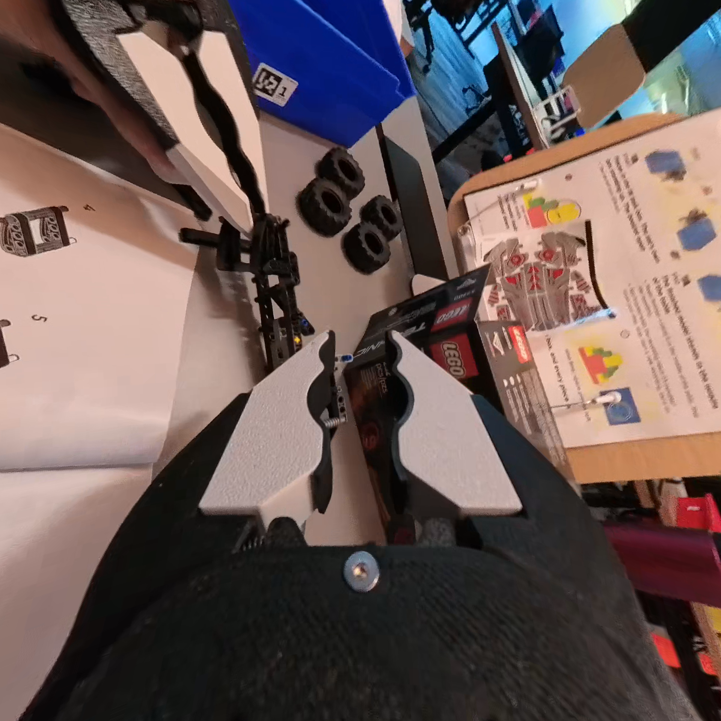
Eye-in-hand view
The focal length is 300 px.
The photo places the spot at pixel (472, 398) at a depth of 9cm.
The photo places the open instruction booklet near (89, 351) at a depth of 16cm.
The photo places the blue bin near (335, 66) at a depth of 29cm.
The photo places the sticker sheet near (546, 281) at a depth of 30cm.
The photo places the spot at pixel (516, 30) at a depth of 379cm.
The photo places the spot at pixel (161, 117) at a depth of 15cm.
